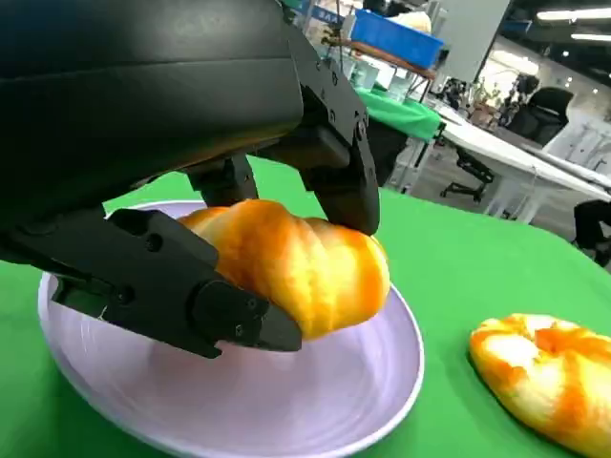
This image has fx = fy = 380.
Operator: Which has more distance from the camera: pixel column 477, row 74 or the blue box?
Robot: pixel column 477, row 74
